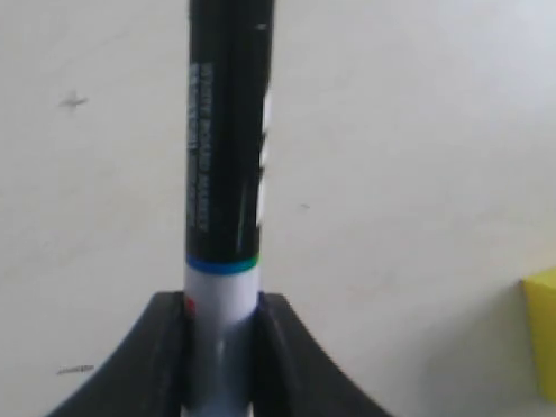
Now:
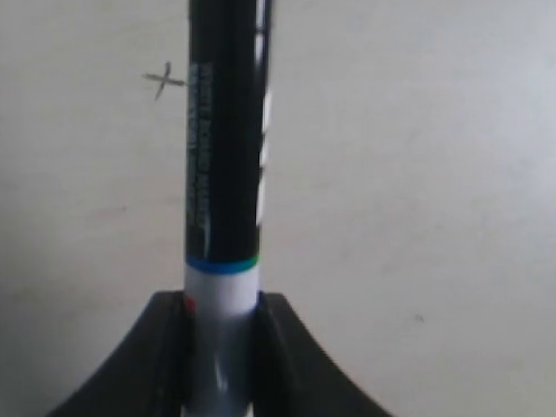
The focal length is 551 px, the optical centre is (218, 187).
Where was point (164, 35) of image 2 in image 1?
[61, 79]
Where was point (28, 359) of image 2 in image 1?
[45, 305]
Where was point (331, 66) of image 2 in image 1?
[178, 61]
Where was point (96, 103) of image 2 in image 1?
[32, 134]
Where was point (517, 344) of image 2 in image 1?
[390, 203]
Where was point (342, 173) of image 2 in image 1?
hidden
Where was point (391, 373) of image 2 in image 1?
[300, 250]
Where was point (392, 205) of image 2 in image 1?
hidden
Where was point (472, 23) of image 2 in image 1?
hidden
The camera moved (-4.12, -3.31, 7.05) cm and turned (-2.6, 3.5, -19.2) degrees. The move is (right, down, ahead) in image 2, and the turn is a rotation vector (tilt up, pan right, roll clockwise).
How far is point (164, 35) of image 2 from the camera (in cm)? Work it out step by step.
Match in image 1: (61, 79)
Lens distortion: small
With the camera's turn undone = (61, 79) rotated by (2.6, -3.5, 19.2) degrees = (73, -2)
Disparity in x = 73 - 164 = -91 px
Pixels from centre = 73 - 218 = -145 px
Depth = (focal length × move right - pixels from centre × move ahead) / disparity = (551 × (-4.12) - (-145) × 7.05) / (-91) = (-2270.12 - (-1022.25)) / (-91) = -1247.87 / (-91) = 13.7 cm
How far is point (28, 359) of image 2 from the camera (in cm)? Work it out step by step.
Match in image 1: (45, 305)
Lens distortion: small
With the camera's turn undone = (45, 305) rotated by (2.6, -3.5, 19.2) degrees = (-17, 212)
Disparity in y = 212 - 359 = -147 px
Pixels from centre = 212 - 187 = 25 px
Depth = (focal length × move down - pixels from centre × move ahead) / disparity = (551 × (-3.31) - 25 × 7.05) / (-147) = (-1823.81 - 176.25) / (-147) = -2000.06 / (-147) = 13.6 cm
